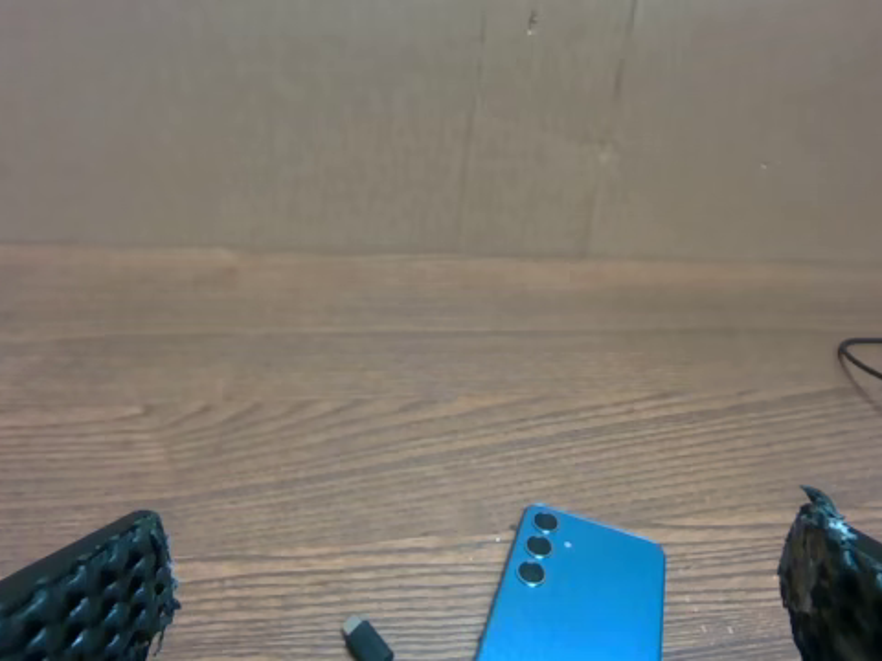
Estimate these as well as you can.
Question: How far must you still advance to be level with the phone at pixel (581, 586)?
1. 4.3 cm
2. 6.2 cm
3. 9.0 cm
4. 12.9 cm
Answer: 4

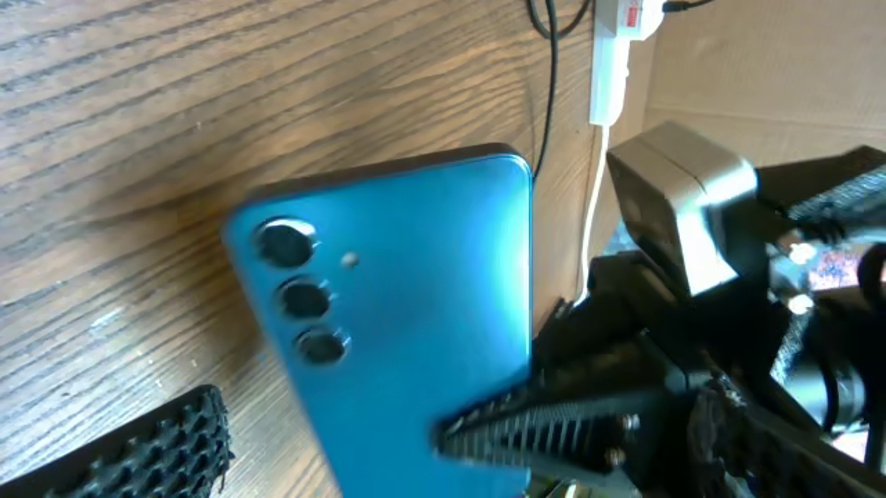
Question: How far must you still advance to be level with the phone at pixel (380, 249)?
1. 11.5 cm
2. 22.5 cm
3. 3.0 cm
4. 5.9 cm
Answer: 3

